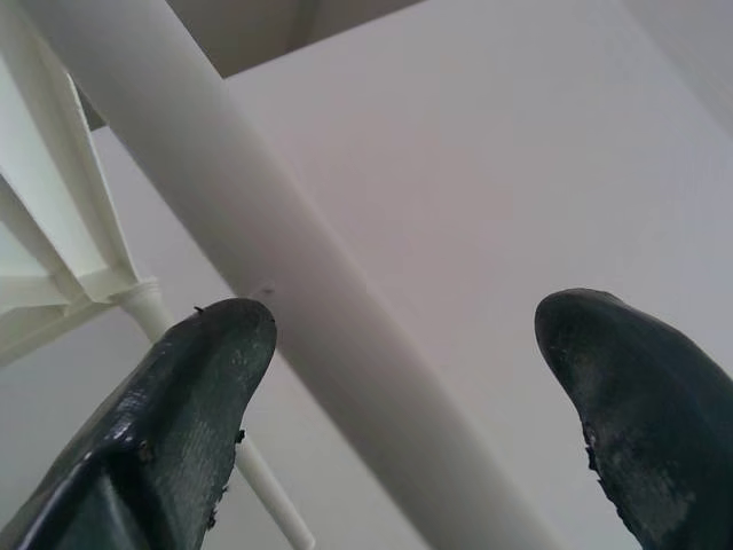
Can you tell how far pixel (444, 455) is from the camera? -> 104 mm
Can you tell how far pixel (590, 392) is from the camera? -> 82 mm
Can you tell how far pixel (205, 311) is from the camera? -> 89 mm
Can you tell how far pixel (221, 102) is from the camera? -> 97 mm
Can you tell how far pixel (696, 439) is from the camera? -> 59 mm
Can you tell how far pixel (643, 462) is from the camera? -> 67 mm
